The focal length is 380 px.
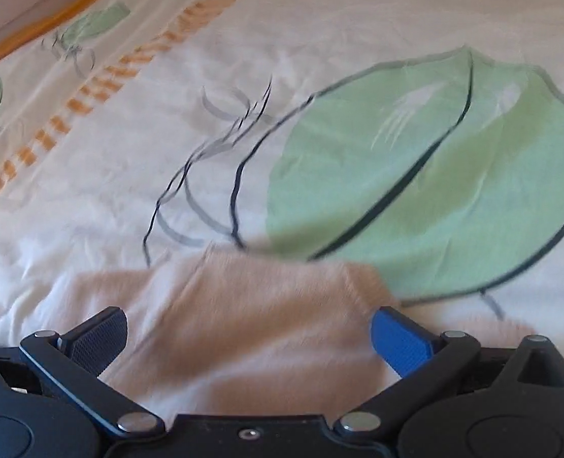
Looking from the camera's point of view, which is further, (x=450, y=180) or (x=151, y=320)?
(x=450, y=180)

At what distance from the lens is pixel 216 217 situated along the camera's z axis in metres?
0.226

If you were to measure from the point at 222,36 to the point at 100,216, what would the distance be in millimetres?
292

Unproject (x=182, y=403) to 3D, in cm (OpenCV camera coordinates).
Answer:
(-3.5, 6.3, 12.3)

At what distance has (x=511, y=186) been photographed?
6.60 inches

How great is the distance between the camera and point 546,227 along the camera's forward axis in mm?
147

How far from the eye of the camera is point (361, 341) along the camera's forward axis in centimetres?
13.9

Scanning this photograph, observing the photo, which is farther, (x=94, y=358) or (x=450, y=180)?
(x=450, y=180)

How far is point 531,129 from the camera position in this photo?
0.187m

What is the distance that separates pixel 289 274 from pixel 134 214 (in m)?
0.132

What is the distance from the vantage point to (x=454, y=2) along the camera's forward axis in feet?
1.139

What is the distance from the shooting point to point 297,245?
188mm

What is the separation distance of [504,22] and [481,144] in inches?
8.69

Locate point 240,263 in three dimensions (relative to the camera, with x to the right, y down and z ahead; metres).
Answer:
(-0.019, 0.016, 0.175)

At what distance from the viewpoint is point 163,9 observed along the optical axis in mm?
544

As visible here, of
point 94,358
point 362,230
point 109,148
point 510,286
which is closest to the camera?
point 94,358

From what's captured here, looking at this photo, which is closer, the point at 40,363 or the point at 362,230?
the point at 40,363

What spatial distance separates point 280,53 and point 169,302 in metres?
0.287

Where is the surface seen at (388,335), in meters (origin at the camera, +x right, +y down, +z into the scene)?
(0.032, 0.032, 0.108)

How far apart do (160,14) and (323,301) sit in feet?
1.920

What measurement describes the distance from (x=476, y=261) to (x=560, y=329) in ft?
0.161

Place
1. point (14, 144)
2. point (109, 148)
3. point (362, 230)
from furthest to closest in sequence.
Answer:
point (14, 144) > point (109, 148) > point (362, 230)

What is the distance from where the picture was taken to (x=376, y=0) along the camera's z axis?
39.0 centimetres
